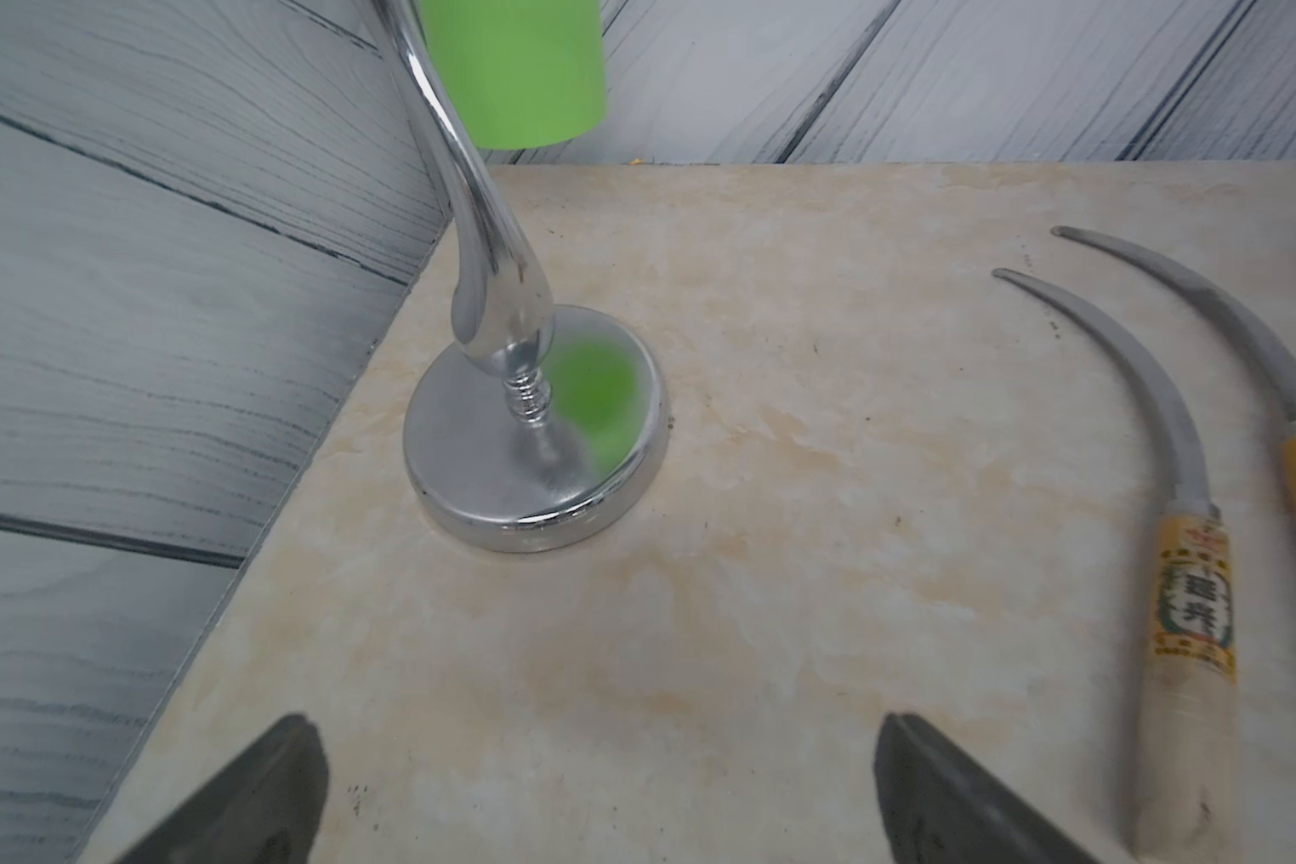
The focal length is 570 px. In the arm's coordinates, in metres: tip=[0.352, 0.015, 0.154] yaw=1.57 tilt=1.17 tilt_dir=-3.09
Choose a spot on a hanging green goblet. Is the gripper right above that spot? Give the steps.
Hanging green goblet: pixel (508, 6)
Going straight down, the gripper lands at: (637, 836)
Offset right in the image ≈ -0.024 m
Offset up in the image ≈ 0.224 m
Image right, in the arm's axes = (cos(yaw), sin(yaw)) = (cos(1.57), sin(1.57)) = (0.001, 1.000)
Image up, in the arm's axes = (-sin(yaw), cos(yaw)) = (-1.000, 0.001)
Move = offset right × image right + offset up × image up = -0.024 × (0.001, 1.000) + 0.224 × (-1.000, 0.001) = (-0.224, -0.024) m
New position = tip + move = (0.352, 0.015) + (-0.224, -0.024) = (0.128, -0.009) m
Length of the move = √((-0.224)² + (-0.024)²) = 0.225 m
Lined up (within 0.02 m)? 0.225 ≥ 0.02, so no
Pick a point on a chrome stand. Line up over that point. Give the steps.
Chrome stand: pixel (535, 436)
Going straight down, the gripper lands at: (637, 836)
Offset right in the image ≈ -0.040 m
Offset up in the image ≈ 0.153 m
Image right, in the arm's axes = (cos(yaw), sin(yaw)) = (cos(1.57), sin(1.57)) = (0.001, 1.000)
Image up, in the arm's axes = (-sin(yaw), cos(yaw)) = (-1.000, 0.001)
Move = offset right × image right + offset up × image up = -0.040 × (0.001, 1.000) + 0.153 × (-1.000, 0.001) = (-0.153, -0.040) m
New position = tip + move = (0.352, 0.015) + (-0.153, -0.040) = (0.199, -0.025) m
Length of the move = √((-0.153)² + (-0.040)²) = 0.158 m
Lined up to begin with (within 0.02 m)? 0.158 ≥ 0.02, so no
